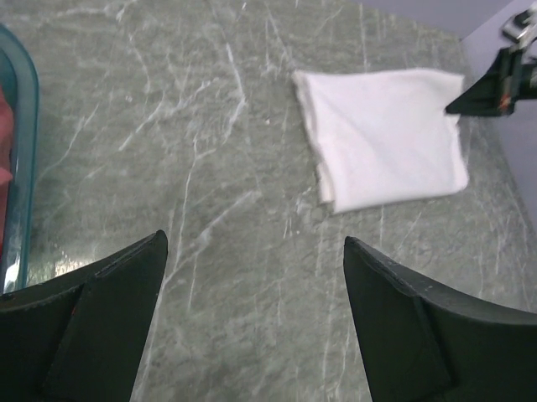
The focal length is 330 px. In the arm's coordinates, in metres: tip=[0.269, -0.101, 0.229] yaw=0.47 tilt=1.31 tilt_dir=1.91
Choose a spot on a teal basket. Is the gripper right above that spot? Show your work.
Teal basket: at (19, 83)
Going straight down, the gripper lands at: (165, 293)
Gap right in the picture ≈ -0.146 m
Gap up in the picture ≈ 0.139 m
Picture right, in the arm's axes = (cos(yaw), sin(yaw)) = (cos(0.47), sin(0.47)) = (0.892, 0.453)
Picture up, in the arm's axes = (-sin(yaw), cos(yaw)) = (-0.453, 0.892)
Move = gap right · picture right + gap up · picture up = -0.146 · (0.892, 0.453) + 0.139 · (-0.453, 0.892) = (-0.193, 0.058) m
Target = tip + move = (0.269, -0.101) + (-0.193, 0.058) = (0.076, -0.043) m
Distance to move = √((-0.193)² + 0.058²) = 0.202 m
Lined up (within 0.02 m)? 0.202 ≥ 0.02, so no
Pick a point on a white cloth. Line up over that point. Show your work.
White cloth: at (383, 137)
Going straight down, the gripper lands at: (165, 293)
Gap right in the picture ≈ 0.298 m
Gap up in the picture ≈ 0.260 m
Picture right, in the arm's axes = (cos(yaw), sin(yaw)) = (cos(0.47), sin(0.47)) = (0.892, 0.453)
Picture up, in the arm's axes = (-sin(yaw), cos(yaw)) = (-0.453, 0.892)
Move = gap right · picture right + gap up · picture up = 0.298 · (0.892, 0.453) + 0.260 · (-0.453, 0.892) = (0.148, 0.367) m
Target = tip + move = (0.269, -0.101) + (0.148, 0.367) = (0.417, 0.266) m
Distance to move = √(0.148² + 0.367²) = 0.396 m
Lined up before the move (within 0.02 m)? 0.396 ≥ 0.02, so no
